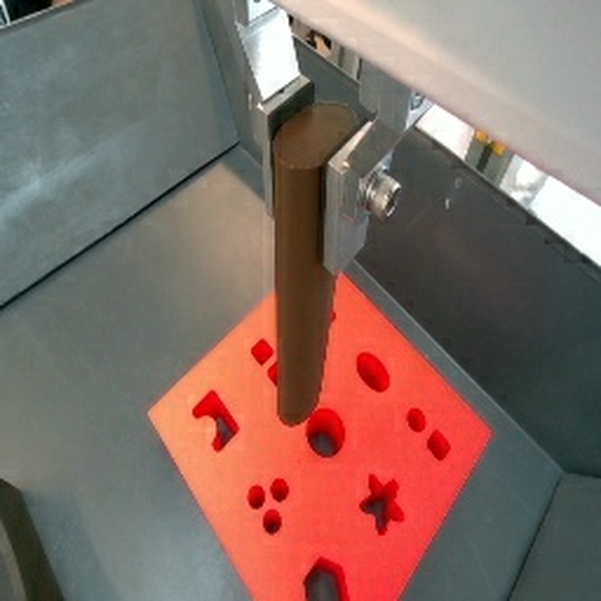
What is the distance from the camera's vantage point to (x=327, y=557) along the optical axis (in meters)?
0.291

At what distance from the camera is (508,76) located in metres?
0.063

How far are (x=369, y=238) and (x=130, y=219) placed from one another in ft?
1.072

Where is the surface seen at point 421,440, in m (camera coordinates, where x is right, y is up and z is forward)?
(0.118, -0.097, 0.337)

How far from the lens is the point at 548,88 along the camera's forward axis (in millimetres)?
60

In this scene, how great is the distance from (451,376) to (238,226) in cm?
30.9

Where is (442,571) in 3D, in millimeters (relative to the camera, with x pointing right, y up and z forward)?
(137, -188, 334)

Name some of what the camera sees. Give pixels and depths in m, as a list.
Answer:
- peg (301,282): 0.148 m

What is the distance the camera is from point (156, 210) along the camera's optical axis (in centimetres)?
51.5

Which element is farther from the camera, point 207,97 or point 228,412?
point 207,97

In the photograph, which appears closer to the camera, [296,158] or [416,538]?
[296,158]

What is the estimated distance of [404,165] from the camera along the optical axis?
406mm

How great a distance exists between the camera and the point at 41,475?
354 mm

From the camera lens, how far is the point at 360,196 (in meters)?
0.116

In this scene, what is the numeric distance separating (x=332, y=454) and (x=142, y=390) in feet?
0.690

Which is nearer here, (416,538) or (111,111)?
(416,538)

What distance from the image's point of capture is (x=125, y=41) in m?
0.462

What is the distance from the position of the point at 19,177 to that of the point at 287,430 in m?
0.382
